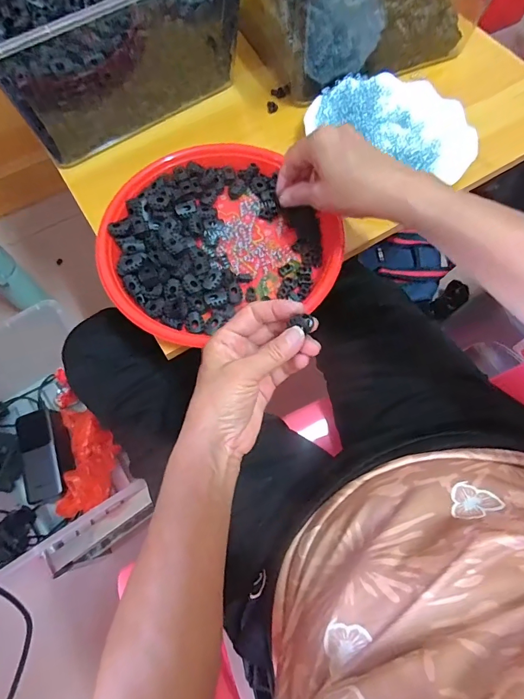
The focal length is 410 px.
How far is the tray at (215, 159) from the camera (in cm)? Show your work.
Edges: (95, 249), (345, 249)
True span ≈ 25.5 cm
Apparent span = 345 - 95 = 250 px
Depth = focal length · true span / apparent span = 410 · 25.5 / 250 = 41.8 cm
